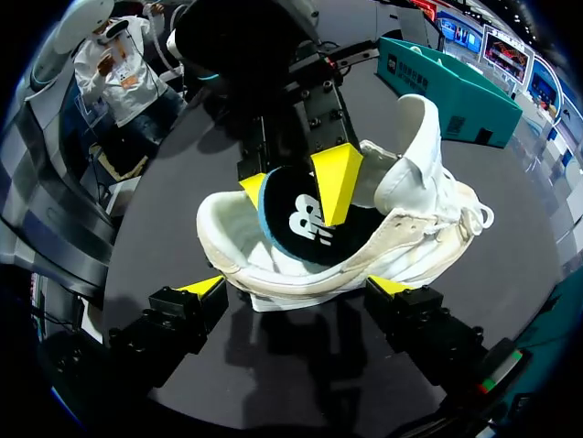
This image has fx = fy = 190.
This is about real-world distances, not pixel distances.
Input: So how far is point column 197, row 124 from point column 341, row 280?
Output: Just about 46 centimeters.
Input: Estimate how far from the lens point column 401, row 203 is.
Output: Looks like 8 centimeters.
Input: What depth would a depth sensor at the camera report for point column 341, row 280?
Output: It's about 11 centimeters away.
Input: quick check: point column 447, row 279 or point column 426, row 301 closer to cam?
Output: Point column 426, row 301, it seems.
